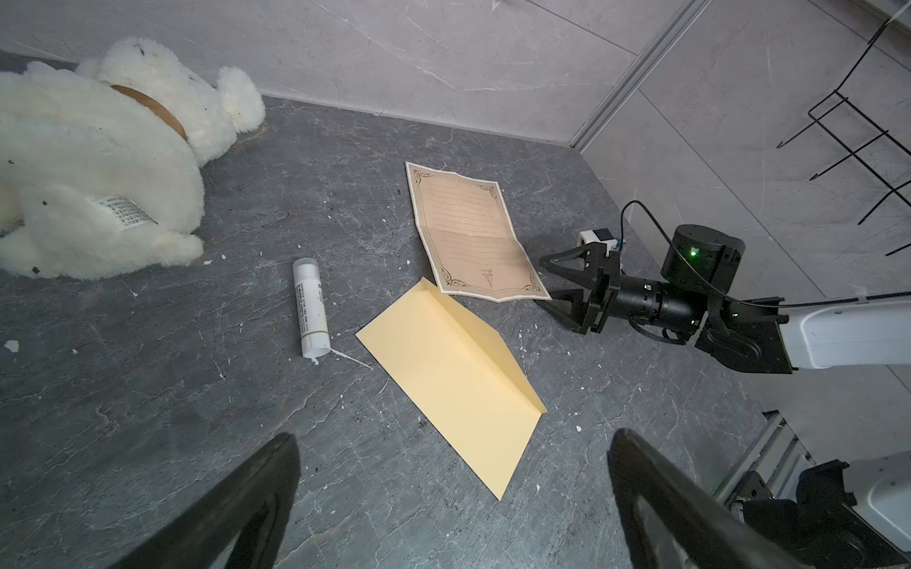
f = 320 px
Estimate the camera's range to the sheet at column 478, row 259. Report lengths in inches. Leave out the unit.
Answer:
18.8
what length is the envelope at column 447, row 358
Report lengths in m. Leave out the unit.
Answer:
0.219
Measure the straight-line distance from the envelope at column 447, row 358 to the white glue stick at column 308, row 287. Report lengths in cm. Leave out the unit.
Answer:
17.2
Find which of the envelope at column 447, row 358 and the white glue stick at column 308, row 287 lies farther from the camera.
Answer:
envelope
